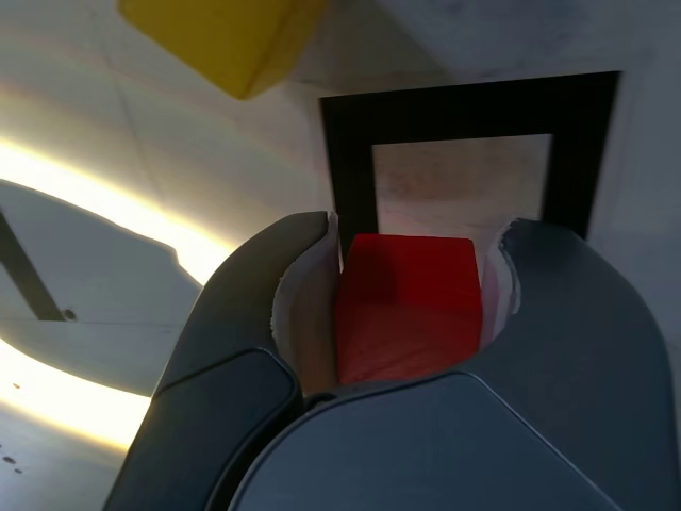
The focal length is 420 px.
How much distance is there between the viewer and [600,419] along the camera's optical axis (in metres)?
0.055

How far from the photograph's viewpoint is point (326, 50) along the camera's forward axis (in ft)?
0.458

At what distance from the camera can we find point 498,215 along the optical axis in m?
0.158

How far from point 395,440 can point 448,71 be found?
121 mm

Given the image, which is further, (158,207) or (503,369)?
(158,207)

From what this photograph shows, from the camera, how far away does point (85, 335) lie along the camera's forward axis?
9.59 inches

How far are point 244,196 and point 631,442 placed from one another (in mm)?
152

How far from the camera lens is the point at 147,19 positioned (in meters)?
0.106

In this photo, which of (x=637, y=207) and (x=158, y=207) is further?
(x=158, y=207)

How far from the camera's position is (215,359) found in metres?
0.073

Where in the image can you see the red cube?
(410, 303)

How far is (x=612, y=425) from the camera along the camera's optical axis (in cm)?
5.5

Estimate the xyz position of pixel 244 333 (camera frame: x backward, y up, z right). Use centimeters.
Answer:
(-7.7, -1.4, -1.7)

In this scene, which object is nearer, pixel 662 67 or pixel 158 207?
pixel 662 67

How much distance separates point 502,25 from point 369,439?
12.8 cm

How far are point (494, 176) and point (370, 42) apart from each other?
6.4cm

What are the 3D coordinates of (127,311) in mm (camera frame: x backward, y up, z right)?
(-226, -30, -115)

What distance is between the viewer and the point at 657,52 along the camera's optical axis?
12.3 centimetres
